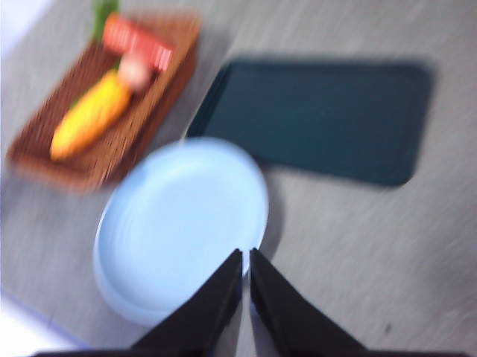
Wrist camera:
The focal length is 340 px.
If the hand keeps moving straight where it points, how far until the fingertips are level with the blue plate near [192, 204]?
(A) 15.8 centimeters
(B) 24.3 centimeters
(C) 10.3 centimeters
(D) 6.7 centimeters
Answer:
(B)
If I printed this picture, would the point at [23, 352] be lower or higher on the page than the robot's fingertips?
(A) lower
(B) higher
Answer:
(A)
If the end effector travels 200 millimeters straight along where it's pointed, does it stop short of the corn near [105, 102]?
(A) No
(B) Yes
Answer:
(B)
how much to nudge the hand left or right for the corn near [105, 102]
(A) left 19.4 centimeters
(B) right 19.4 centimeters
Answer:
(A)
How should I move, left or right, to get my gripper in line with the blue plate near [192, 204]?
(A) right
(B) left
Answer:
(B)
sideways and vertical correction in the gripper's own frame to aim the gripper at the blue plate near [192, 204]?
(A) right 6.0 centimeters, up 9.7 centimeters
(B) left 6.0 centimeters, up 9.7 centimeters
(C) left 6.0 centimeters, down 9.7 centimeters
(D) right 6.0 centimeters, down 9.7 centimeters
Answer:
(C)
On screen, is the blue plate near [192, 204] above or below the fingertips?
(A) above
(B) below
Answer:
(A)
